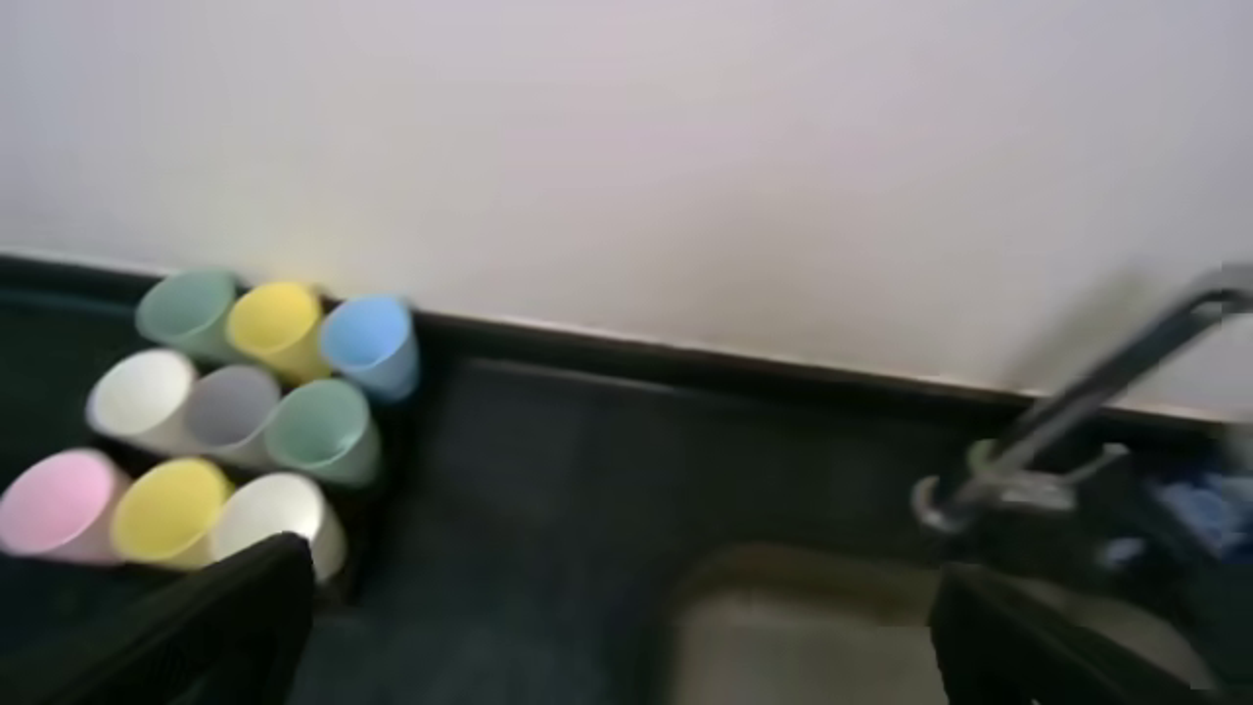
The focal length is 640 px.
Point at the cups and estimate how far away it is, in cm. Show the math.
Location: (237, 420)
Endpoints: (187, 408), (267, 419)
Apparent size = √((267 - 187)² + (419 - 408)²) = 81 px
Real size ≈ 6.7 cm
Distance from the camera = focal length × real size / apparent size = 640 × 6.7 / 81 = 52.9 cm
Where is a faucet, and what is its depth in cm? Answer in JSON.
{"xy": [1097, 394], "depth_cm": 40.8}
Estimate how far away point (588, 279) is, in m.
0.53
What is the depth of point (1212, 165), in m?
0.37
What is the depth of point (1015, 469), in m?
0.51
